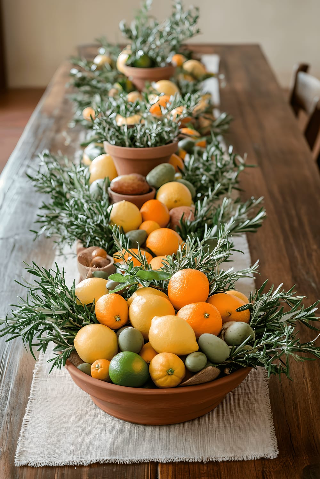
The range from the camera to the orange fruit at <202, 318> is 48 in.
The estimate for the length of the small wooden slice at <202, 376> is 3 in.
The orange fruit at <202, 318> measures 3 in across.
